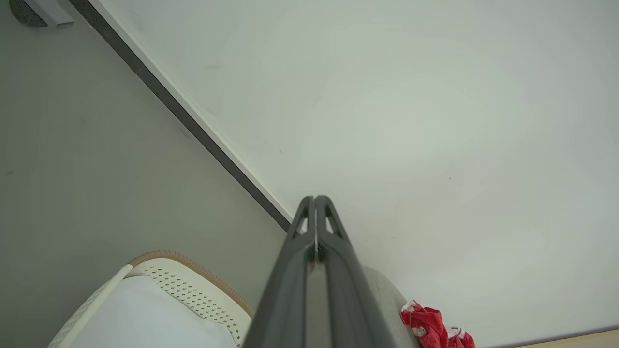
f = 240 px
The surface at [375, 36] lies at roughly 0.52 m from the camera.
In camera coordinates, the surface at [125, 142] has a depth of 0.52 m.
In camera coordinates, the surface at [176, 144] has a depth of 0.65 m.
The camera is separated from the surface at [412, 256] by 0.96 m.
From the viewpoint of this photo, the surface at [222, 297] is 0.44 m away.
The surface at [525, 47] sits 0.50 m from the camera.
